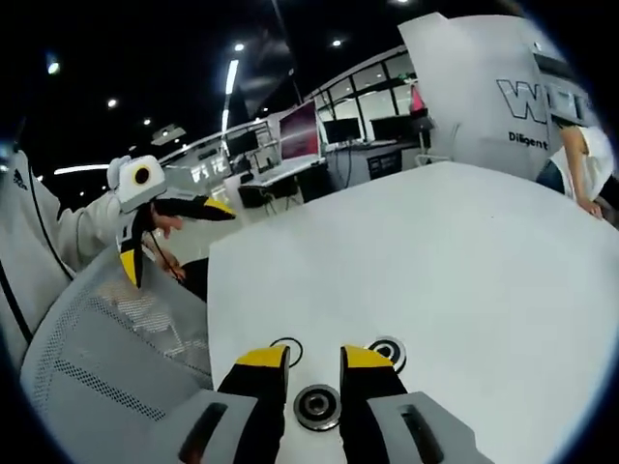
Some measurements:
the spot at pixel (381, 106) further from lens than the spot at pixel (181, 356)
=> yep
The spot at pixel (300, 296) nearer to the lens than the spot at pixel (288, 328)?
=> nope
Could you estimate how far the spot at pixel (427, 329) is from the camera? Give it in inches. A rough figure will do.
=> around 7 inches
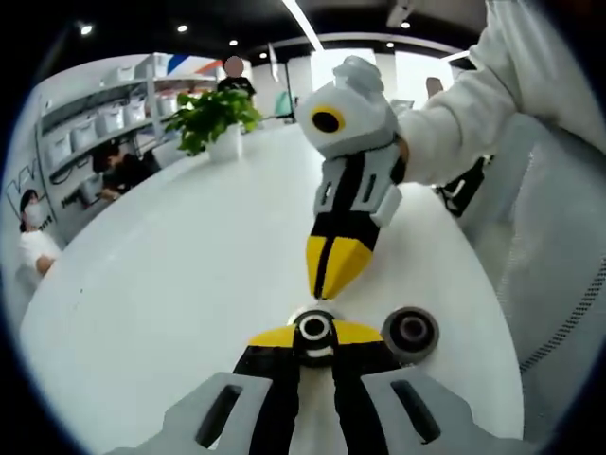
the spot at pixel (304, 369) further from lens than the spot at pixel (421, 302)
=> nope
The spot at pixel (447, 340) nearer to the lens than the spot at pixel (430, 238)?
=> yep
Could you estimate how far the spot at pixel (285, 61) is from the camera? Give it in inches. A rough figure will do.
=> around 56 inches
